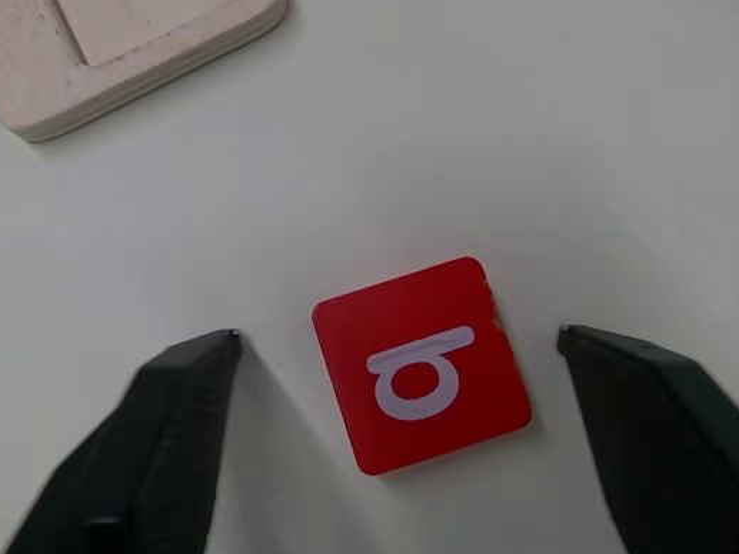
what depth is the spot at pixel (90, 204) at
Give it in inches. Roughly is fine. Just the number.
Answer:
4
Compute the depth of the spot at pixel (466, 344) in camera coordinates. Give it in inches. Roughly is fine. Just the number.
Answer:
4
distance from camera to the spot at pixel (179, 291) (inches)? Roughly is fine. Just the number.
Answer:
4
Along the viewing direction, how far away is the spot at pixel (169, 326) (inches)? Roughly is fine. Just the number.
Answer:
4
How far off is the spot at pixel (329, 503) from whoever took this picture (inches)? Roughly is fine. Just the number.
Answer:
4
